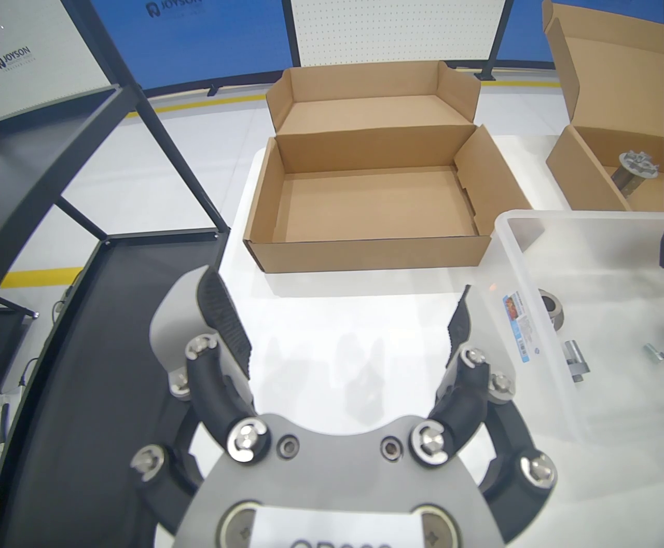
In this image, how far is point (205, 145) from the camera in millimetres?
1462

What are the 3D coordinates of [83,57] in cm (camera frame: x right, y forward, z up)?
(-158.8, 140.8, 141.6)

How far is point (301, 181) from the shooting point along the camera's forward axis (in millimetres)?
417

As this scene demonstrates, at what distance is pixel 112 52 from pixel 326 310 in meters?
0.434

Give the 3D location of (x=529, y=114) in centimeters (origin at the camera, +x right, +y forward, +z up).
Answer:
(121.4, 139.4, 96.6)

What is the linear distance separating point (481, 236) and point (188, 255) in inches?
24.17

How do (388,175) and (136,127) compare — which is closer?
(388,175)

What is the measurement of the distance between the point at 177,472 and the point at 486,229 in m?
0.374

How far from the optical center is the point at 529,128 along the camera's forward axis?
1327mm

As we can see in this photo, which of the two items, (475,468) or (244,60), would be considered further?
(244,60)

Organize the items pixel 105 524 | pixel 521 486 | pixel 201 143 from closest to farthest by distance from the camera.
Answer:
1. pixel 521 486
2. pixel 105 524
3. pixel 201 143

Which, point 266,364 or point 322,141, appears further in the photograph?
point 322,141

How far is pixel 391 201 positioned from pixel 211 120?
1776 millimetres

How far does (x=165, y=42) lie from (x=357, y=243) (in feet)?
7.103

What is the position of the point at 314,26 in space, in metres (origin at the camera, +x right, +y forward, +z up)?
(-0.066, 1.146, 1.219)

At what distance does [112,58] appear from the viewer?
0.296 m

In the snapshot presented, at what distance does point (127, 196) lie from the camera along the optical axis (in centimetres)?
126.3

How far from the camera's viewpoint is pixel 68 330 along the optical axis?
528mm

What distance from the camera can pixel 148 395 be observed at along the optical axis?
1.417 feet

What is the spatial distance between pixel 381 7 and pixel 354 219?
144.6 centimetres

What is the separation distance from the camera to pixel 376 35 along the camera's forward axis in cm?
119.7

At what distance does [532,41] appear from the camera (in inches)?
56.74

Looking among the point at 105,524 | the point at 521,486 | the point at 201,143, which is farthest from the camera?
the point at 201,143
